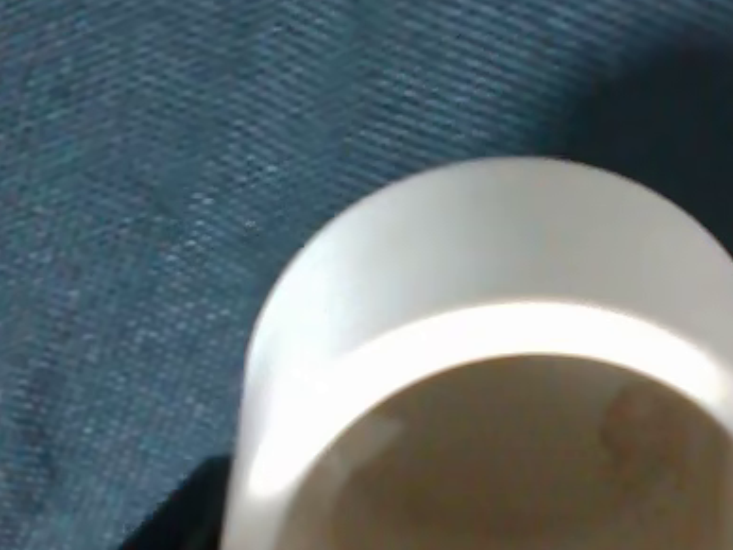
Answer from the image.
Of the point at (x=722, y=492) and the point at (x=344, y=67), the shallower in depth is the point at (x=722, y=492).
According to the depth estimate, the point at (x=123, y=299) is 18cm from the camera.
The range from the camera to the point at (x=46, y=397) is 18cm.
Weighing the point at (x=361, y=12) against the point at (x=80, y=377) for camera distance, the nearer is the point at (x=361, y=12).
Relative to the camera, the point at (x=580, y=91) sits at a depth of 16cm.
